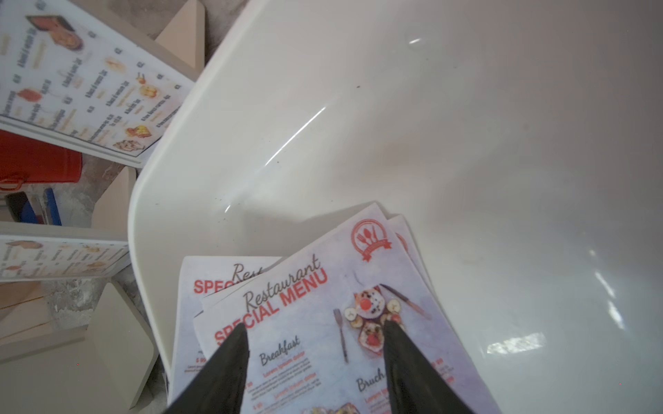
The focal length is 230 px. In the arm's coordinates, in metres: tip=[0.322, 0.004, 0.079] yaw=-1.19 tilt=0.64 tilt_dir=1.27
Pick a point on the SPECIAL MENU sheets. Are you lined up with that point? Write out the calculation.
SPECIAL MENU sheets: at (304, 294)
Where the gripper would land if it went straight down: (367, 283)
Gap right in the image ≈ -0.040 m
Gap up in the image ≈ -0.011 m
Image right, in the arm's axes = (cos(yaw), sin(yaw)) = (cos(-1.19), sin(-1.19)) = (0.372, -0.928)
Image up, in the arm's axes = (-sin(yaw), cos(yaw)) = (0.928, 0.372)
Move = gap right × image right + gap up × image up = -0.040 × (0.372, -0.928) + (-0.011) × (0.928, 0.372) = (-0.025, 0.033) m
Goal = tip + move = (0.322, 0.004) + (-0.025, 0.033) = (0.297, 0.037) m
Length of the move = √((-0.025)² + 0.033²) = 0.041 m
Lined up (within 0.02 m)? 0.041 ≥ 0.02, so no
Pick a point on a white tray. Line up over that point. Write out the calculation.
White tray: at (358, 107)
Where the gripper would land if it went straight down: (367, 283)
Gap right in the image ≈ -0.009 m
Gap up in the image ≈ 0.103 m
Image right, in the arm's axes = (cos(yaw), sin(yaw)) = (cos(-1.19), sin(-1.19)) = (0.372, -0.928)
Image up, in the arm's axes = (-sin(yaw), cos(yaw)) = (0.928, 0.372)
Move = gap right × image right + gap up × image up = -0.009 × (0.372, -0.928) + 0.103 × (0.928, 0.372) = (0.092, 0.047) m
Goal = tip + move = (0.322, 0.004) + (0.092, 0.047) = (0.414, 0.051) m
Length of the move = √(0.092² + 0.047²) = 0.103 m
Lined up to begin with (within 0.02 m)? 0.103 ≥ 0.02, so no
